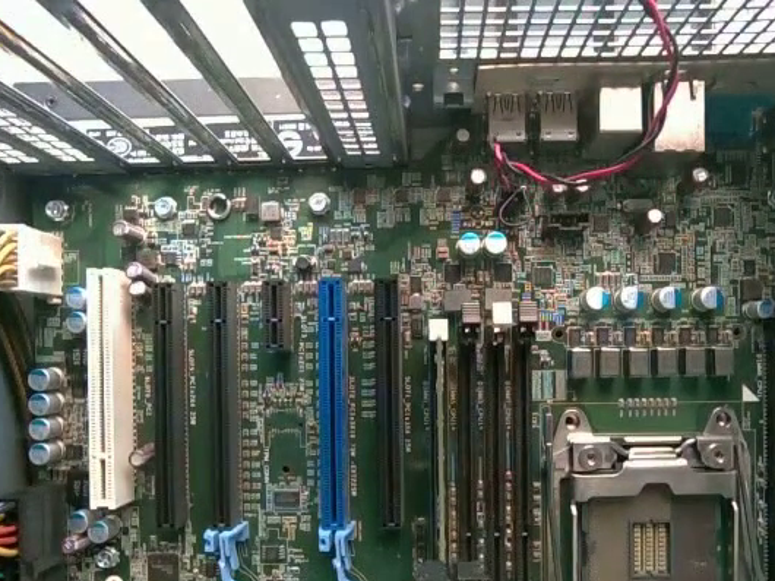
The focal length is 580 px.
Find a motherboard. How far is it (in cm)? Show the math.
Location: (354, 387)
Edge pixels: (41, 423), (769, 405)
Size in pixels = sqrt((769 - 41)^2 + (423 - 405)^2) = 728 px
Real size ≈ 27.3 cm
Distance = focal length * real size / size in pixels = 580 * 27.3 / 728 = 21.8 cm
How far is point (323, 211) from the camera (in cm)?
21.8
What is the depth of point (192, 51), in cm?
13.6
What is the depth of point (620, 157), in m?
0.212
